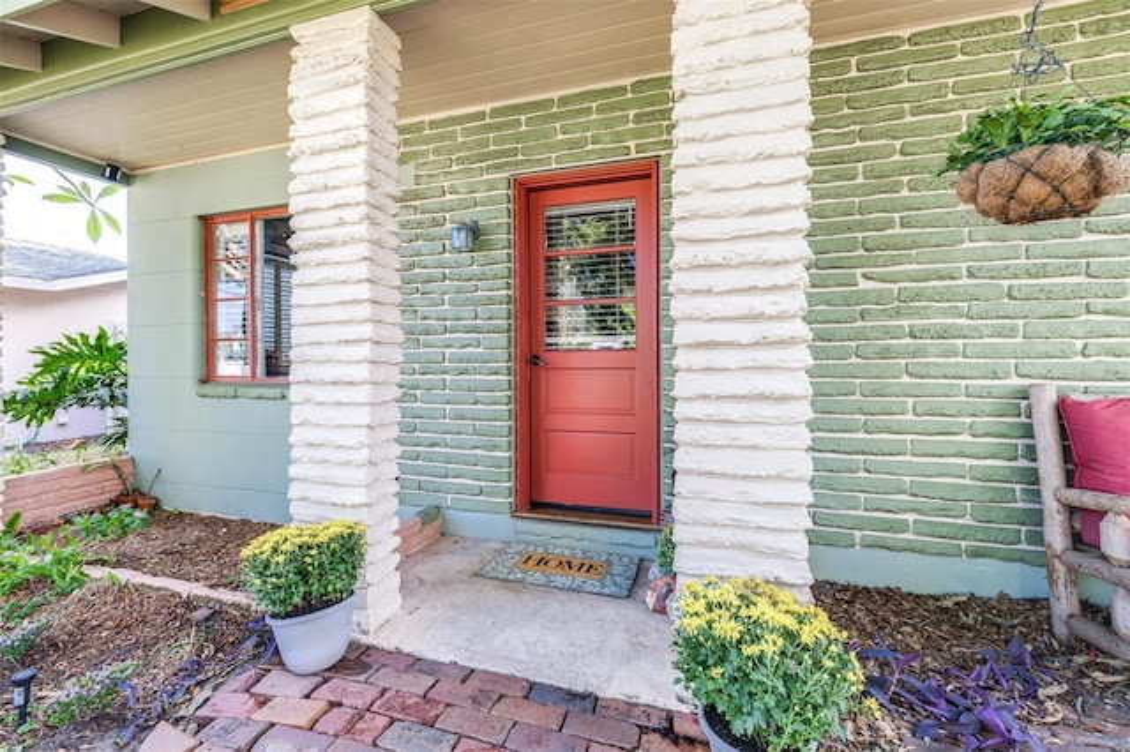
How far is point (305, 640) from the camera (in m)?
1.79
